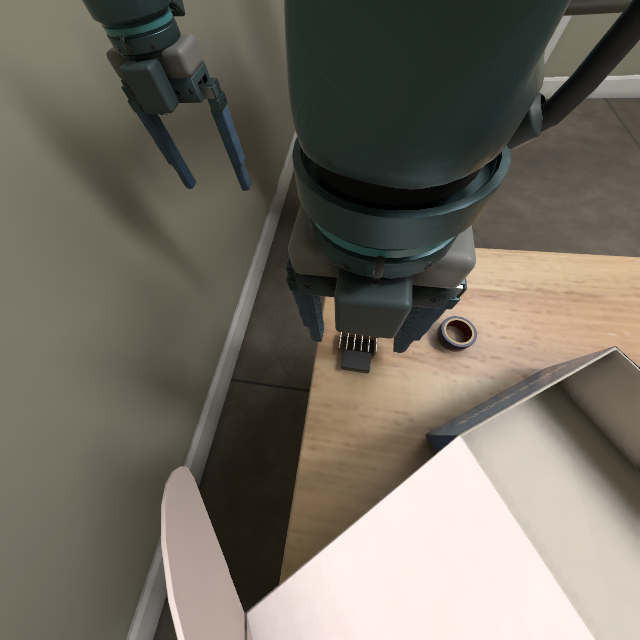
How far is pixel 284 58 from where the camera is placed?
1.109 m

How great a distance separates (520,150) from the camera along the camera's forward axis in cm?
131.4

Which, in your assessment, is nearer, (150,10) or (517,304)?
(150,10)

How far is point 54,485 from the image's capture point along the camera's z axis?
36.6 centimetres

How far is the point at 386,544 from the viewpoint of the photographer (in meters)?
0.108

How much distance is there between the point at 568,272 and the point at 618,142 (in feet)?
6.173

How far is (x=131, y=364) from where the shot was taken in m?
0.477

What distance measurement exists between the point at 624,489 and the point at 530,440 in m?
0.071

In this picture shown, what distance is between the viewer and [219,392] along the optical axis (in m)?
0.801

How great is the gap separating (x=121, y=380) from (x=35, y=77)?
1.489 ft

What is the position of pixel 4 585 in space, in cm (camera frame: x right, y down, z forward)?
(-42.6, 35.9, 32.0)

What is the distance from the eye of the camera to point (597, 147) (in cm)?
128.0

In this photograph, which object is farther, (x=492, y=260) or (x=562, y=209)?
(x=562, y=209)

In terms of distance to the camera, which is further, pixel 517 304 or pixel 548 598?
pixel 517 304

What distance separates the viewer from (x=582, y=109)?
143.7 cm

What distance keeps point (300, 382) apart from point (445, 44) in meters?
0.858

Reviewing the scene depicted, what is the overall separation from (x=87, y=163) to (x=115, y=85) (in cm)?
15.3

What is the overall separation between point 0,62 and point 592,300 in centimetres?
73.1

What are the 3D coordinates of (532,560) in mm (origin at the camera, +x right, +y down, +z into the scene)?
(117, 132, 130)

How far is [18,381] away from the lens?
314 mm

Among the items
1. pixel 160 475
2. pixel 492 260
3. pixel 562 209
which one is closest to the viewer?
pixel 492 260

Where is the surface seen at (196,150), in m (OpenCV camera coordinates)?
(-0.312, -0.428, 0.598)

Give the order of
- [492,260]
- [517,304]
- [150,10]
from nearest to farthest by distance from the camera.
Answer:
[150,10] → [517,304] → [492,260]
